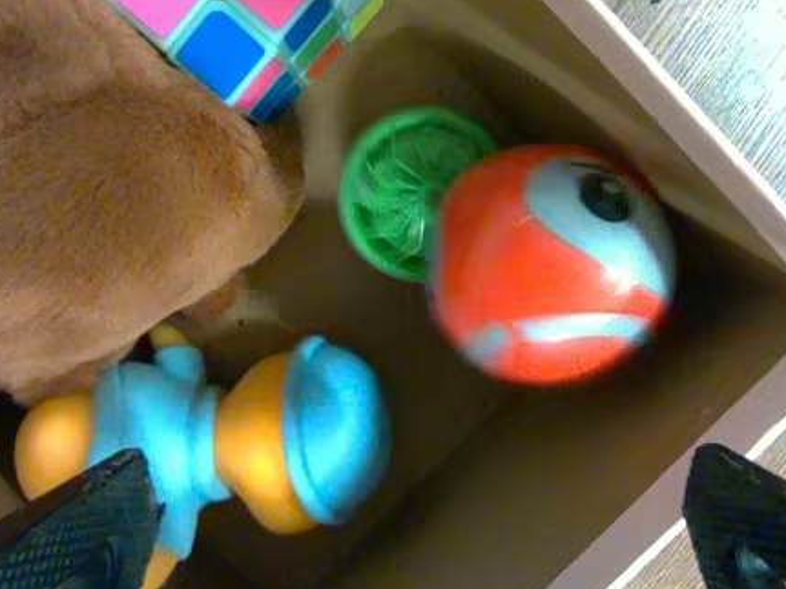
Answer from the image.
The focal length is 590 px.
Turned a quarter turn clockwise, would the ball at pixel 553,278 sit above the brown plush bear at pixel 66,194 in the picture?
no
Sweeping a ruler's edge bottom-to-top across the picture, which object does it meet first, the ball at pixel 553,278 or the multicoloured cube at pixel 252,10?
the ball
After a top-bottom mirror of this image, would the multicoloured cube at pixel 252,10 sit in the left or right half?
left
If a vertical crop line were drawn between the ball at pixel 553,278 and the multicoloured cube at pixel 252,10, which side, right or left, should you keep to retain the multicoloured cube at pixel 252,10?
left
Scanning this photo from top to bottom, which of the brown plush bear at pixel 66,194 or the multicoloured cube at pixel 252,10 do you reach last?
the brown plush bear
